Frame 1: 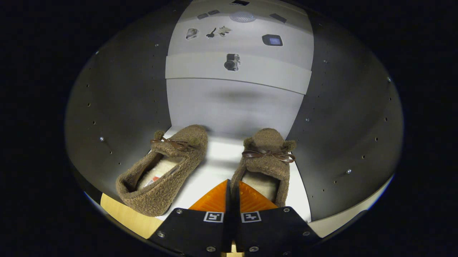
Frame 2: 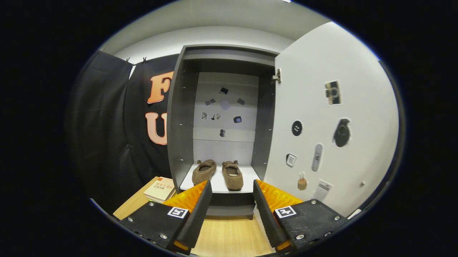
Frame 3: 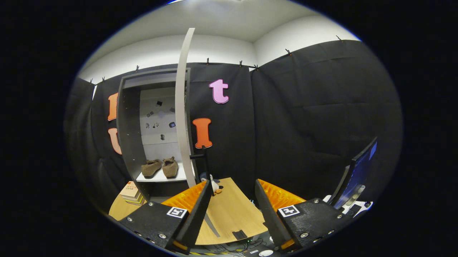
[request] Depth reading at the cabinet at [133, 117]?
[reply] 56.2 cm
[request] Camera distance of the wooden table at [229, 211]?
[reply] 60.7 cm
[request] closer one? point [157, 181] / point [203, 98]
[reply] point [157, 181]
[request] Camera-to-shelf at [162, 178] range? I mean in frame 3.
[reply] 52.0 cm
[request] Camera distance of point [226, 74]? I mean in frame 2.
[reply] 61.8 cm
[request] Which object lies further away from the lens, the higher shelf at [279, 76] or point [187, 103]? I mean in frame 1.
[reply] point [187, 103]
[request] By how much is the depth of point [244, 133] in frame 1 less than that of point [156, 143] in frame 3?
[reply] 39.5 cm
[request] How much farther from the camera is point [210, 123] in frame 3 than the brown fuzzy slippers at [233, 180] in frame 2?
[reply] 78.8 cm
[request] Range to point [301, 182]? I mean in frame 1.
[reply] 19.8 cm
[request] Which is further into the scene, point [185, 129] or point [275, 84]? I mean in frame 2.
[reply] point [185, 129]
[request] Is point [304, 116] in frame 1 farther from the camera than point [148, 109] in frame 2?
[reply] no
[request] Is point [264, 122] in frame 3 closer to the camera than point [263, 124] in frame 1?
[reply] no
